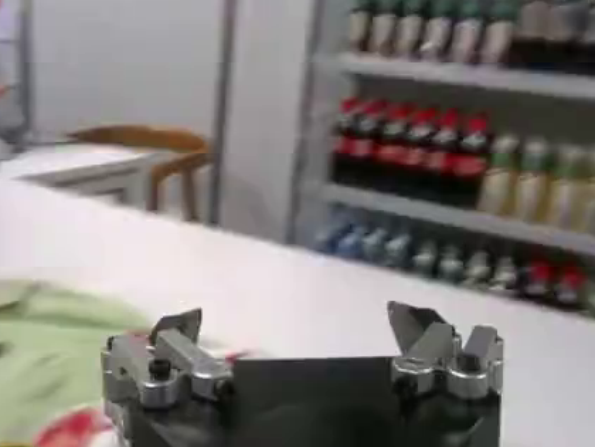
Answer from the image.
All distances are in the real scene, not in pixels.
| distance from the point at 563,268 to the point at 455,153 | 41.8 centimetres |
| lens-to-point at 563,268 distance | 124.7 centimetres |
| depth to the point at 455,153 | 122.9 centimetres |
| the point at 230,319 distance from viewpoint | 43.2 centimetres |
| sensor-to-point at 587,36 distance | 108.5 centimetres |
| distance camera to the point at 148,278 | 49.1 centimetres |
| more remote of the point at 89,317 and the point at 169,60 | the point at 169,60 |
